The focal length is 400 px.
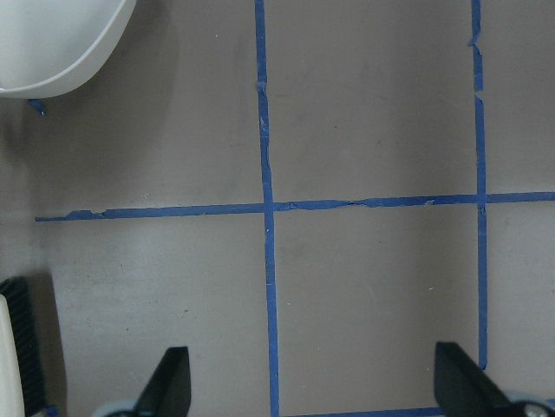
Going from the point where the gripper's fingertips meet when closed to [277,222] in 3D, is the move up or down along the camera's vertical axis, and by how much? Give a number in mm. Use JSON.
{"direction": "up", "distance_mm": 42}

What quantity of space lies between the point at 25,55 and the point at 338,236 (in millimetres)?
384

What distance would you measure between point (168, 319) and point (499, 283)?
1.215 ft

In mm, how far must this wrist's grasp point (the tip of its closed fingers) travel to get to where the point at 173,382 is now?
59

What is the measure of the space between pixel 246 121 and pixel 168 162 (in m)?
0.10

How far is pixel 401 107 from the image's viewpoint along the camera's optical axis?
440 mm

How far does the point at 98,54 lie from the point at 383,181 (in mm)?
309

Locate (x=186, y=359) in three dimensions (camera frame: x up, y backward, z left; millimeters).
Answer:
(-53, -141, 32)

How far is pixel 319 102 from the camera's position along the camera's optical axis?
0.44m

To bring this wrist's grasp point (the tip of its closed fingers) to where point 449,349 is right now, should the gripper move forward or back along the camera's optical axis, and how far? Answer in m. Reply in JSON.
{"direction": "back", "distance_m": 0.024}

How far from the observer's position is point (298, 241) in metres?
0.44

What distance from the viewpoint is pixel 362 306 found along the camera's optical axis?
448mm

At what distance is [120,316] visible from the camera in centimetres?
43.8

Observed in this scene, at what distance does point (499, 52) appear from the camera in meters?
0.44

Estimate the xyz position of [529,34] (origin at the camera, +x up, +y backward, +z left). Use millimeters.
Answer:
(192, -441, -275)

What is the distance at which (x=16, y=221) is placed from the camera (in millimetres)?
430

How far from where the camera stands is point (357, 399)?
0.45 m

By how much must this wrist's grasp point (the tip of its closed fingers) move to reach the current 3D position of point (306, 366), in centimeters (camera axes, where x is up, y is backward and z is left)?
(-11.7, -28.8, -1.8)

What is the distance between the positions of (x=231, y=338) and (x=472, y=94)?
1.235 feet

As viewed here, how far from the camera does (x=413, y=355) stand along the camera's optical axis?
1.483 ft

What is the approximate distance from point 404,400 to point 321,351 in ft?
0.36

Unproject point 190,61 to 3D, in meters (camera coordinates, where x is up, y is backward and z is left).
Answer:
(0.157, -0.429, 0.095)
